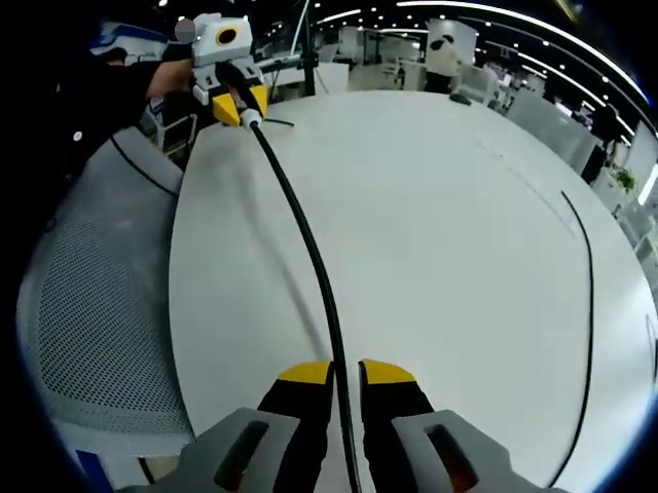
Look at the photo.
Input: Distance to the gland seen at (x=247, y=121) exceeds distance to point (x=337, y=442) by how much? Roughly is fine.
Output: approx. 65 millimeters
Input: Distance to point (x=422, y=262) exceeds distance to point (x=330, y=373) by how much? Roughly is fine.
Output: approx. 103 millimeters
Input: Distance to point (x=291, y=90) exceeds distance to point (x=228, y=152) by how much? Roughly is fine.
Output: approx. 1487 millimeters
Input: Distance to point (x=392, y=91) exceeds distance to point (x=432, y=155) by how much? Roughly is fine.
Output: approx. 297 millimeters
Input: What's the length of the vector from the gland seen at (x=247, y=121) to point (x=422, y=262)? Roughly is fine.
Output: approx. 216 millimeters
